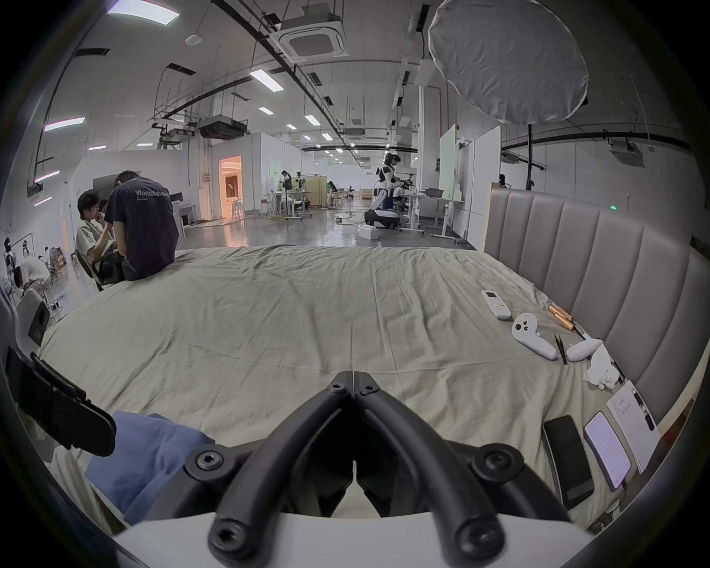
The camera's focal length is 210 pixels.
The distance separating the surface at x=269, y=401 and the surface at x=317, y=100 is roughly 8.0 metres.
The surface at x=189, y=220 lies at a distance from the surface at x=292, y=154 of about 4.3 metres.
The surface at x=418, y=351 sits 0.4 metres from the camera.
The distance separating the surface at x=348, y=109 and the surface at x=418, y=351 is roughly 8.4 metres.
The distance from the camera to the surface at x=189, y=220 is 5.5 metres.
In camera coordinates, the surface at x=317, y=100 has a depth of 5.1 metres.
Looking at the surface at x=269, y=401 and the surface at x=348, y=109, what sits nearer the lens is the surface at x=269, y=401.
